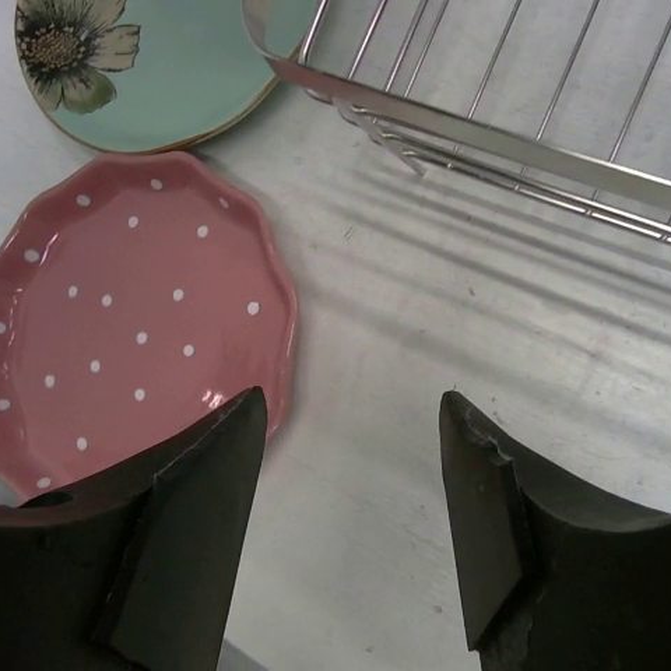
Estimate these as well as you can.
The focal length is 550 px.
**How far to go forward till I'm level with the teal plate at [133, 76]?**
22.7 cm

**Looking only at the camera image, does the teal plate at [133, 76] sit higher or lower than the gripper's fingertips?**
higher

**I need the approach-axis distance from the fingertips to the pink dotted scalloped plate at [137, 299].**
11.7 cm

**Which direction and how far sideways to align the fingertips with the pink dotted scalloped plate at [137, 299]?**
left by 11.9 cm

